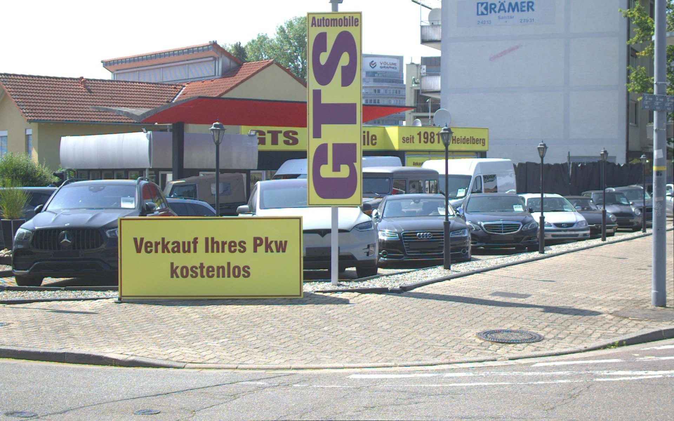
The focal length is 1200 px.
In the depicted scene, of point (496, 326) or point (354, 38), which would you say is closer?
point (496, 326)

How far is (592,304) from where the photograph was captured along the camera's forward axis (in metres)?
15.1

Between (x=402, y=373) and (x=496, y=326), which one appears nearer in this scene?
(x=402, y=373)

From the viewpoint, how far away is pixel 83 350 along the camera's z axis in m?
12.1

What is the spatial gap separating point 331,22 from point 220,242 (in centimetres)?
330

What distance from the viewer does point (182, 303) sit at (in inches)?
606

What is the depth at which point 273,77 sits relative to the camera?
57220mm

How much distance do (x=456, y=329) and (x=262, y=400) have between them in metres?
4.56

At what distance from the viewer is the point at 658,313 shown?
14.3m

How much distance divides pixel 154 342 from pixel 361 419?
183 inches

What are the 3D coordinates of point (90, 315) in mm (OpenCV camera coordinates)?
(-2945, 1314, 14502)

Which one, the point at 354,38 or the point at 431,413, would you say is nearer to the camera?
the point at 431,413

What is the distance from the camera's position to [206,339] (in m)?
12.9

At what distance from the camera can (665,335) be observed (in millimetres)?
12807

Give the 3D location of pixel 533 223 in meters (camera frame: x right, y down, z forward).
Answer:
(4.57, 0.40, 27.65)

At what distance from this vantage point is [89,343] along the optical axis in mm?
12618

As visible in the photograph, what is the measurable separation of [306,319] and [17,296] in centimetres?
487

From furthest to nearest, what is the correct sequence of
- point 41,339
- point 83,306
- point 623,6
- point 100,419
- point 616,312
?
point 623,6
point 83,306
point 616,312
point 41,339
point 100,419

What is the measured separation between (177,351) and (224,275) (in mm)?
3423

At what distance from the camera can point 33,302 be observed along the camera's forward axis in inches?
626

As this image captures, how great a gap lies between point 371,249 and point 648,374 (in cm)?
821

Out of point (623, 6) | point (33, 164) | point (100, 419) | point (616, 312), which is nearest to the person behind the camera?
point (100, 419)

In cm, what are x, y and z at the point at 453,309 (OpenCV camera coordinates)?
(144, 125, 1459)
